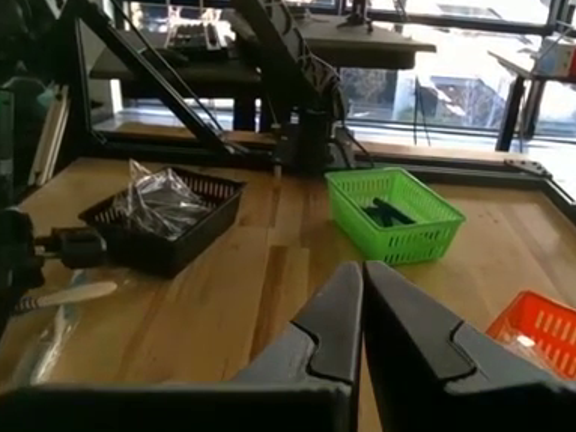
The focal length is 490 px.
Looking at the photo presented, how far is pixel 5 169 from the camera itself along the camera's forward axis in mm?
339

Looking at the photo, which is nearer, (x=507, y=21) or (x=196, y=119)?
(x=196, y=119)

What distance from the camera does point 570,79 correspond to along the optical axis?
2071 mm

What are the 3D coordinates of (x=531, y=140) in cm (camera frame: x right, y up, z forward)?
(177.6, 54.7, 339.0)

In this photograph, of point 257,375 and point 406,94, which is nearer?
point 257,375

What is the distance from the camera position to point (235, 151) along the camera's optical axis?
75.0 centimetres

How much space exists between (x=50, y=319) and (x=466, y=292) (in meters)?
0.388

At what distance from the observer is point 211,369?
0.384 metres

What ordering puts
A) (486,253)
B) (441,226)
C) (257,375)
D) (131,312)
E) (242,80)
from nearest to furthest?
(257,375)
(131,312)
(441,226)
(486,253)
(242,80)

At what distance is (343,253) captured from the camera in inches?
21.54

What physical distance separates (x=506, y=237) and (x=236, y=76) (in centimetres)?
69.0

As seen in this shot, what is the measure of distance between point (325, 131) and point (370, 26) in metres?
0.763

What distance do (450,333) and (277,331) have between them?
0.367 meters

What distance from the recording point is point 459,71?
330.8cm

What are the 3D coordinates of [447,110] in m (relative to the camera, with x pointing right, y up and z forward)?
(1.159, 0.764, 3.417)

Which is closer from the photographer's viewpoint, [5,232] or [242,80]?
[5,232]

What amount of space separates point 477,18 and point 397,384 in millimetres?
3655

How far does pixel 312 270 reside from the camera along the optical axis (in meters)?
0.513

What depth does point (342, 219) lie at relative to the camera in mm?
575

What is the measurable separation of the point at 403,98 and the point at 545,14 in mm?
1112

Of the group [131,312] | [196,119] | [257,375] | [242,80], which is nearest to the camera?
[257,375]

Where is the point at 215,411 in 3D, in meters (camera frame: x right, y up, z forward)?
(-0.005, -0.013, 0.035)

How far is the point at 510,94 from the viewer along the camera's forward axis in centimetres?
249.7
